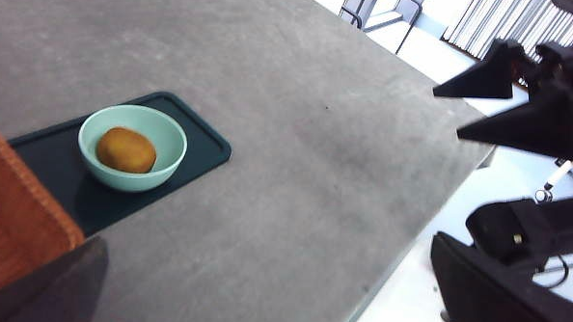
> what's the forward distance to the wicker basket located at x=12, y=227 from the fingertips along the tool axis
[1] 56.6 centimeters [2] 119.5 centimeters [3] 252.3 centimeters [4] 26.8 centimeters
[4] 26.8 centimeters
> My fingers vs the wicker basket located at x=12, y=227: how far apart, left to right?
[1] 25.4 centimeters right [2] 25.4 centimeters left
[2] 25.4 centimeters left
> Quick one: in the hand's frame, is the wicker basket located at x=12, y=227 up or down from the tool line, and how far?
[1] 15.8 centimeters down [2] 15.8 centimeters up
[1] 15.8 centimeters down
